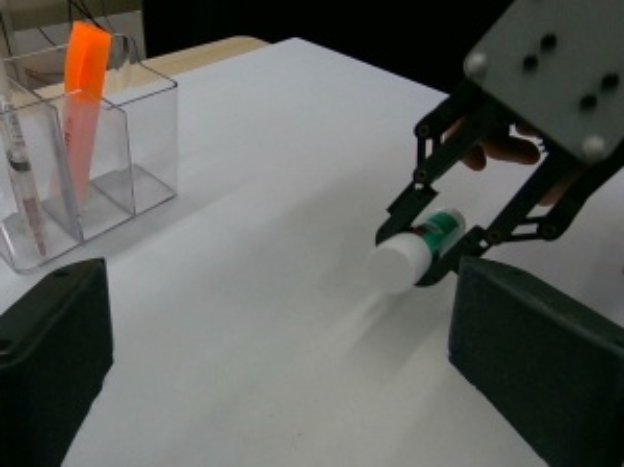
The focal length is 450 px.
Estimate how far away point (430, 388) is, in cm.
23.8
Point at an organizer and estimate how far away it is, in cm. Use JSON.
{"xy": [134, 161], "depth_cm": 29.0}
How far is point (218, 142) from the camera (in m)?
0.409
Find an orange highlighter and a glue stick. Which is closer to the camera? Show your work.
Orange highlighter: at (90, 38), depth ≈ 25.4 cm
Glue stick: at (408, 253), depth ≈ 22.4 cm
Depths: 22.4 < 25.4
Answer: glue stick
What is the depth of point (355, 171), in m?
0.393
